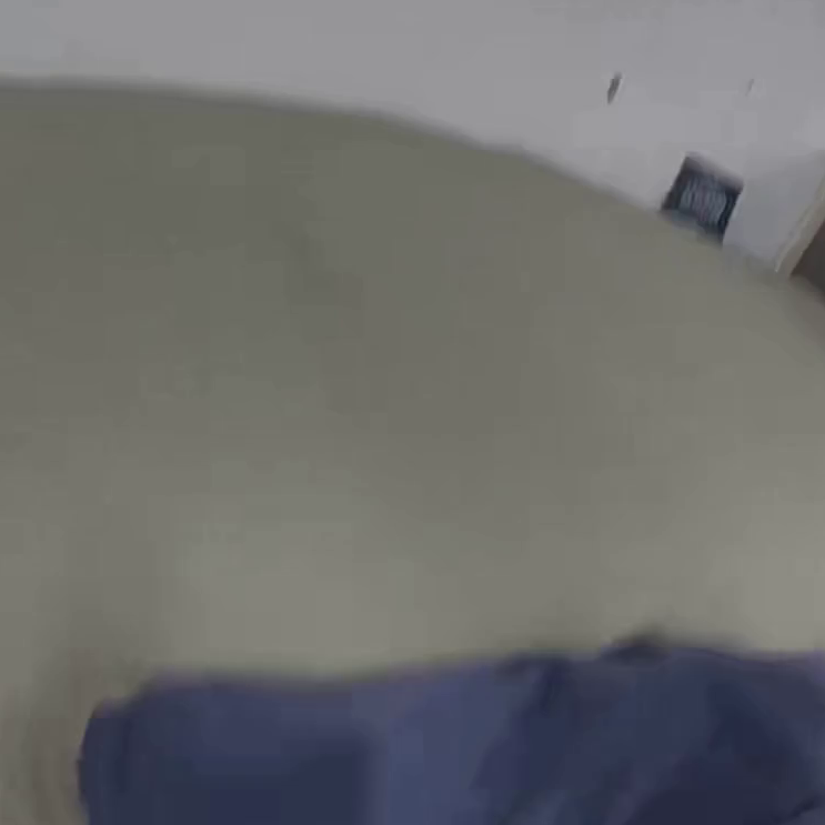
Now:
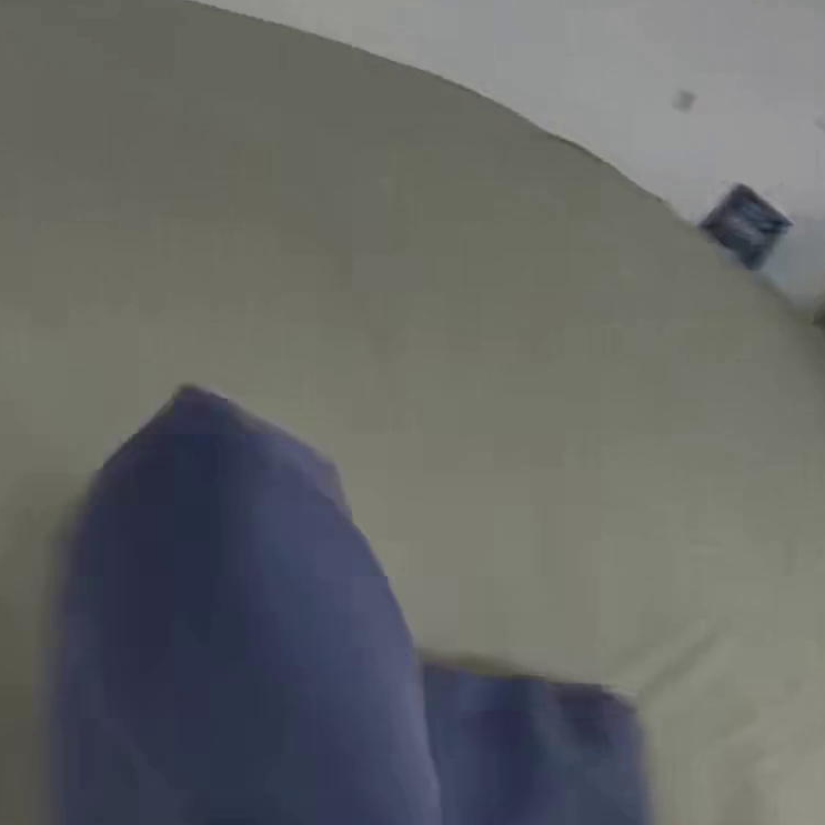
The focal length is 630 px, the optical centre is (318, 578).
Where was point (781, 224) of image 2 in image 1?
[737, 188]
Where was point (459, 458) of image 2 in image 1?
[481, 445]
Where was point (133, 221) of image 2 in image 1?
[127, 279]
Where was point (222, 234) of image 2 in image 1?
[213, 280]
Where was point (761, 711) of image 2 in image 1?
out of view
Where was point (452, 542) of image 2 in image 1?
[492, 521]
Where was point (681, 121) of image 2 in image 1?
[613, 108]
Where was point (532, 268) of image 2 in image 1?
[511, 270]
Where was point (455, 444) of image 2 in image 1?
[475, 433]
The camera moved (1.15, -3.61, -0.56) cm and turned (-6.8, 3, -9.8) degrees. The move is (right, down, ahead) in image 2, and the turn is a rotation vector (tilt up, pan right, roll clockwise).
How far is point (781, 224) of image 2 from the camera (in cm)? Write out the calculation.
Same point in image 1: (737, 188)
Lens distortion: too large to triangulate
Estimated depth ~ 94.1 cm
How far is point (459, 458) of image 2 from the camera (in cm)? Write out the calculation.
Same point in image 1: (481, 445)
Lens distortion: small
With the camera's turn undone = (481, 445) rotated by (6.8, -3, 9.8) degrees = (478, 395)
Shift in y = 395 - 458 = -63 px
Pixels from centre = 395 - 578 = -183 px
Depth = (focal length * move down - pixels from centre * move ahead) / shift = (630 * (-3.61) - (-183) * (-0.56)) / (-63) = (-2274.3 - 102.48) / (-63) = -2376.78 / (-63) = 37.7 cm
